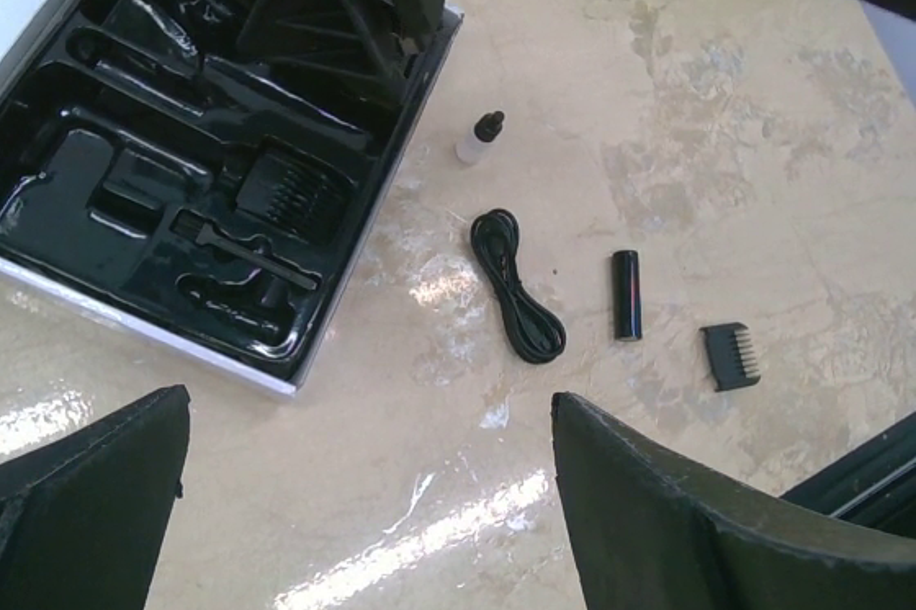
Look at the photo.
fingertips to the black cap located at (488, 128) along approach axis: 28 centimeters
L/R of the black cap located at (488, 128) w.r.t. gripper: right
